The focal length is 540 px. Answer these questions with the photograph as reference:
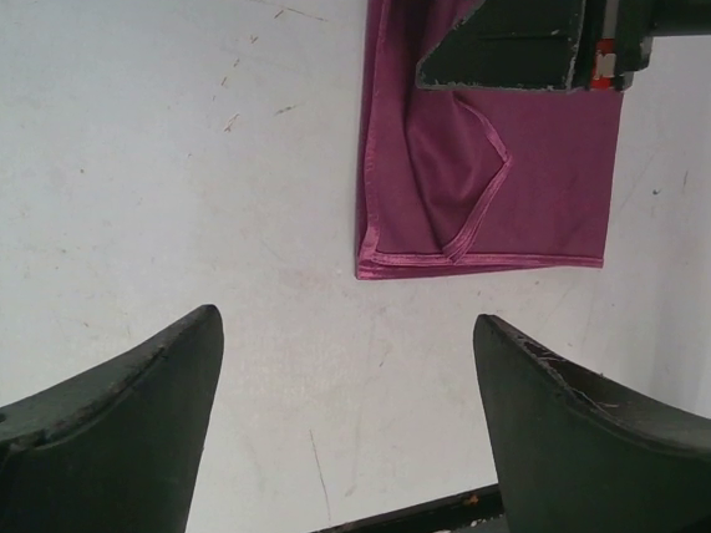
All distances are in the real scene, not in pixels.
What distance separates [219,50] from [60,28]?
0.070m

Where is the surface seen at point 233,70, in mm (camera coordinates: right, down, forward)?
(-61, -98, 266)

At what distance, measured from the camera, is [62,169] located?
0.773 feet

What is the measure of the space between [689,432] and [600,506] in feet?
0.053

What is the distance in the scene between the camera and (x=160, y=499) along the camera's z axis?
0.337ft

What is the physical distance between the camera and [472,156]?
35.6 cm

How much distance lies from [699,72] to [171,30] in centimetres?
46.2

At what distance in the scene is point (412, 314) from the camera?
357mm

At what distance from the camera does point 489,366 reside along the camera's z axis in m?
0.133

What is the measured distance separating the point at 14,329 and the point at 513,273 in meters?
0.318

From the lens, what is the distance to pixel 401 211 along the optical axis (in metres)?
0.334

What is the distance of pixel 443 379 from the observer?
1.256 feet

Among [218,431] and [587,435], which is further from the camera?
[218,431]

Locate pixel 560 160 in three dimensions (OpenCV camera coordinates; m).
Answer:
(0.154, -0.080, 0.402)

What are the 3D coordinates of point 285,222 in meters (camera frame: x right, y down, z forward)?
(-0.039, -0.025, 0.296)

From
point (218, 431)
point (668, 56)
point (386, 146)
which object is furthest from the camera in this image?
point (668, 56)

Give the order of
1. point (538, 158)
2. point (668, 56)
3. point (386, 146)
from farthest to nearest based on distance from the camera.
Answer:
point (668, 56) > point (538, 158) > point (386, 146)

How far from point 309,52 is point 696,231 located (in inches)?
17.32

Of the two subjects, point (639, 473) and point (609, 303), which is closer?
point (639, 473)

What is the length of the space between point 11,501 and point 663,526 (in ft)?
0.241

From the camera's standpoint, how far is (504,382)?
12.0cm

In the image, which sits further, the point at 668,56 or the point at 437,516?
the point at 668,56

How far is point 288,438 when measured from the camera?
32.4 centimetres
